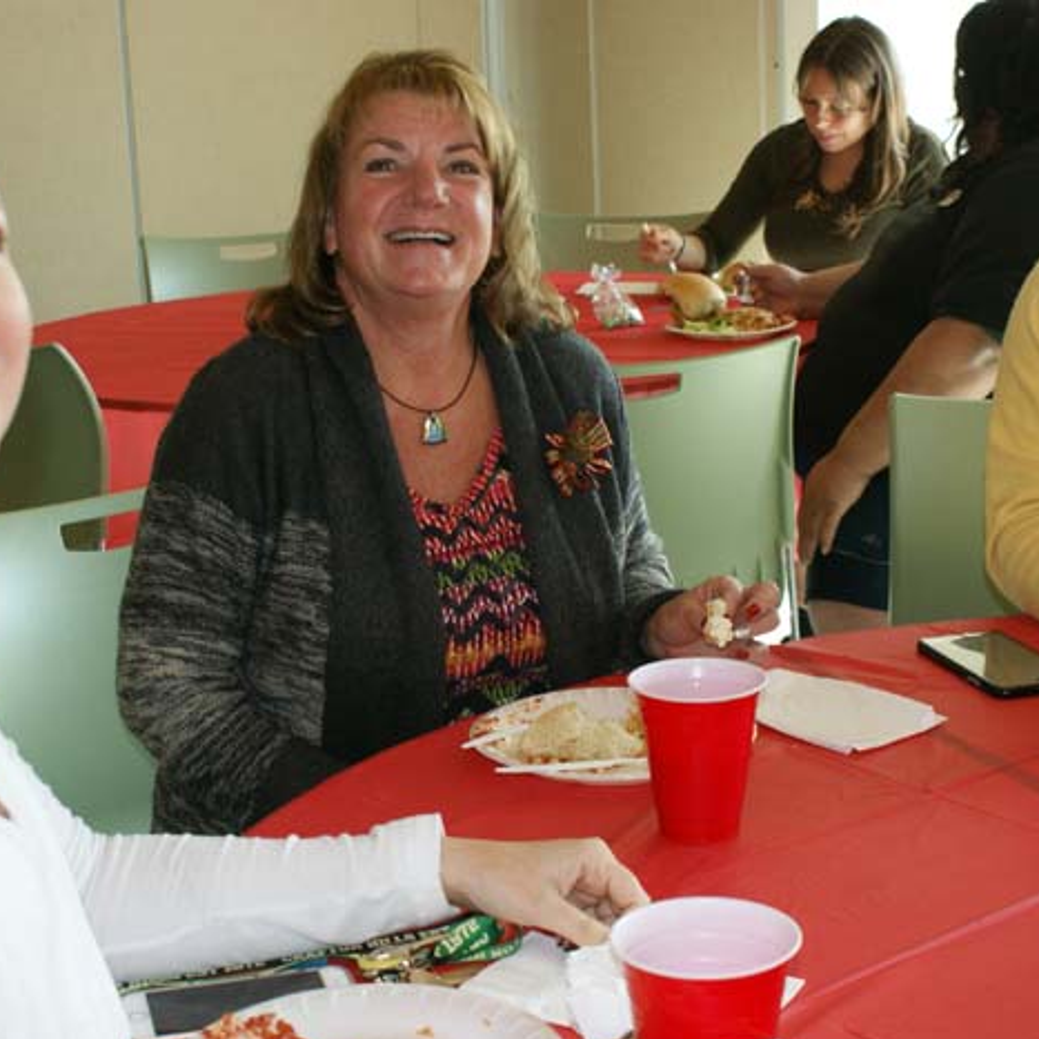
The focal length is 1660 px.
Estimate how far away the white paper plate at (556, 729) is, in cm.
159.2
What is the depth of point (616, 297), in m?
3.979
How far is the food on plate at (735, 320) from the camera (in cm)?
388.9
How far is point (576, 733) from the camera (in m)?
1.502
